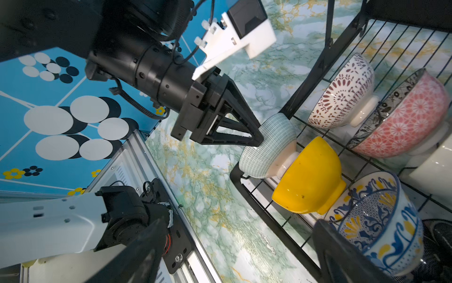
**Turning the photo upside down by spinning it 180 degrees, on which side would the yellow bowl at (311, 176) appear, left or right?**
Left

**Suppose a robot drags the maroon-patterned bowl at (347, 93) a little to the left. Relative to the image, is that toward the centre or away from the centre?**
Toward the centre

